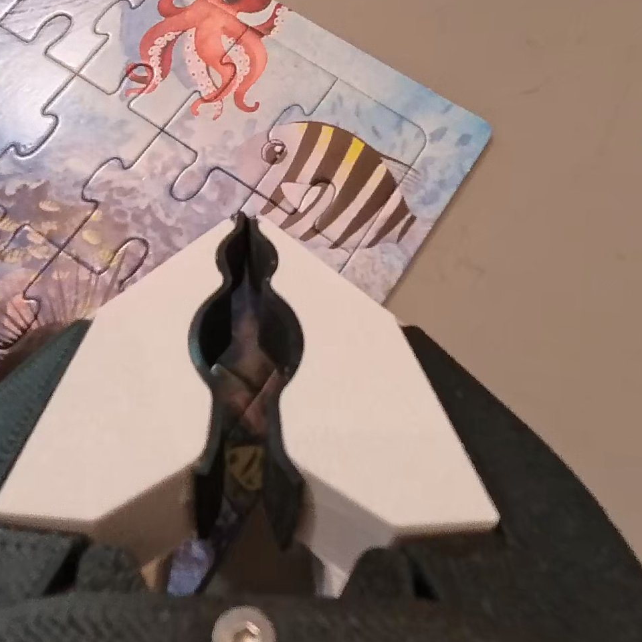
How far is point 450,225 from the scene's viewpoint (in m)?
0.164

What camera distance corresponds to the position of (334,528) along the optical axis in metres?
0.074

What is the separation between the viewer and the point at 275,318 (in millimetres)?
105

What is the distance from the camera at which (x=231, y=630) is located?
5.4cm

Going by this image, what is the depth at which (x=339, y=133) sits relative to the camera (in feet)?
0.541

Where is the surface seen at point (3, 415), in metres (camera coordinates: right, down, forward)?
(-0.046, 0.013, 0.073)

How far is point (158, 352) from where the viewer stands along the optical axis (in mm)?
86

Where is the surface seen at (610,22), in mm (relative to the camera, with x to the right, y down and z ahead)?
(95, -101, 186)

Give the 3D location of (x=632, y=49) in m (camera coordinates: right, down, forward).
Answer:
(0.100, -0.090, 0.185)

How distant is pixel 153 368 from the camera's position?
0.083m

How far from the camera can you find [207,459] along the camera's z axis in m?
0.072

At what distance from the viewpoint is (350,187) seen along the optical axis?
0.162m
